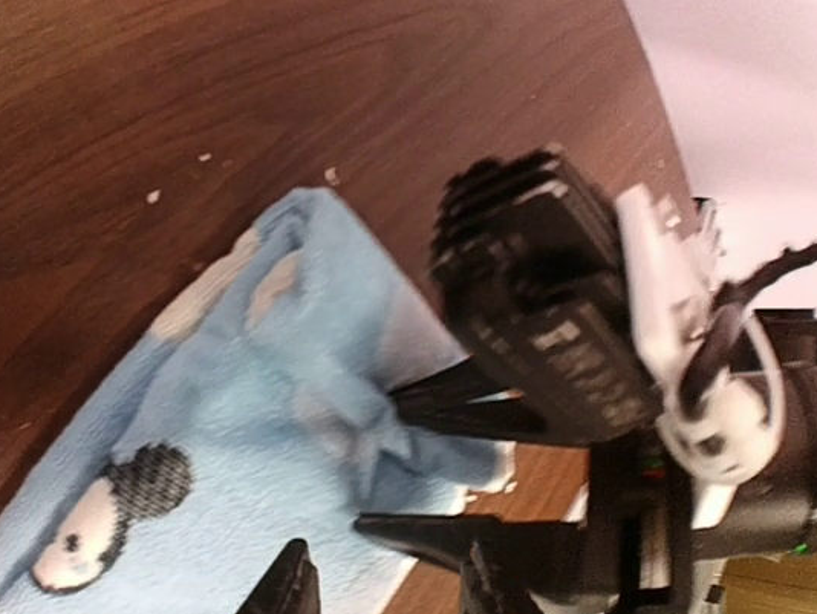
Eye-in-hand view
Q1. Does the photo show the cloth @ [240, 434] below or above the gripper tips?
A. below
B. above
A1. B

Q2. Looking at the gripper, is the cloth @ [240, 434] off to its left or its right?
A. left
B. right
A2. A

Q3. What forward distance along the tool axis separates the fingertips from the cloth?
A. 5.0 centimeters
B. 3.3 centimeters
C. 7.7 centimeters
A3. A

